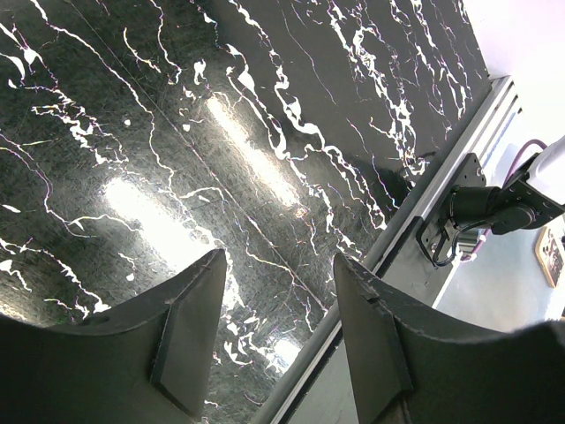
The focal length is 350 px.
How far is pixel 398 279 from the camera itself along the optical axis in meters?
0.471

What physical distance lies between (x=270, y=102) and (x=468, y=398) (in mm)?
338

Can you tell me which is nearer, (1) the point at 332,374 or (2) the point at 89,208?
(2) the point at 89,208

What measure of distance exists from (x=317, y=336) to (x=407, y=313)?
34.2cm

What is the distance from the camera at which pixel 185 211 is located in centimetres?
30.6

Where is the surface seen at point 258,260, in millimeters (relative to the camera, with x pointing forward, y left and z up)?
(350, 26, -45)

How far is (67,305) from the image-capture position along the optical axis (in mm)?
256

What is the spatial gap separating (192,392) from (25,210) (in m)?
0.218

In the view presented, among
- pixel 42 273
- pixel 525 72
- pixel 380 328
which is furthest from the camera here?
pixel 525 72

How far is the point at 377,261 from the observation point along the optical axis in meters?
0.456

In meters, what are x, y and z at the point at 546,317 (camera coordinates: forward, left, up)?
(0.771, -0.594, -0.232)

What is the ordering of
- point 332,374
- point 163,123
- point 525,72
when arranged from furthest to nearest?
point 525,72 → point 332,374 → point 163,123

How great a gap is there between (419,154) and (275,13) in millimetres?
278

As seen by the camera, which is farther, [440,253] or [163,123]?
[440,253]

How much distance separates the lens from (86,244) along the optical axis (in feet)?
0.861

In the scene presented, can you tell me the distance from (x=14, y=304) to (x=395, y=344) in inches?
10.71

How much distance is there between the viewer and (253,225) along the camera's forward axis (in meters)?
0.345

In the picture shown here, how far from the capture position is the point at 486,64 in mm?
656

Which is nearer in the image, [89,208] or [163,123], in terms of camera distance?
[89,208]

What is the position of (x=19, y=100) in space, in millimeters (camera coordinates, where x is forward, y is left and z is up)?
(237, 184, 80)

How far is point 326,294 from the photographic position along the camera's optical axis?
40.3 centimetres

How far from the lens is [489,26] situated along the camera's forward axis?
0.602 metres

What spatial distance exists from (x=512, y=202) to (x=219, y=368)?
1.323 feet
